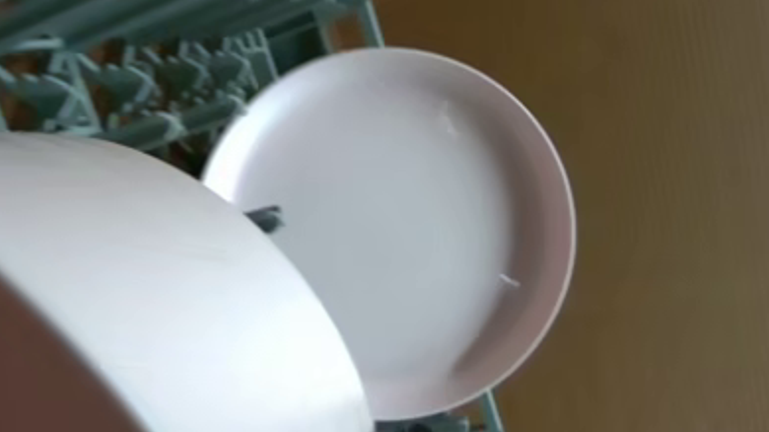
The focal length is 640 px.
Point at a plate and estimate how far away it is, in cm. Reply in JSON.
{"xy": [399, 156], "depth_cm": 33.1}
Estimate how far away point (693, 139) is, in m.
0.619
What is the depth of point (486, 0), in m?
0.644
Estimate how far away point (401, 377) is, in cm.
33.9
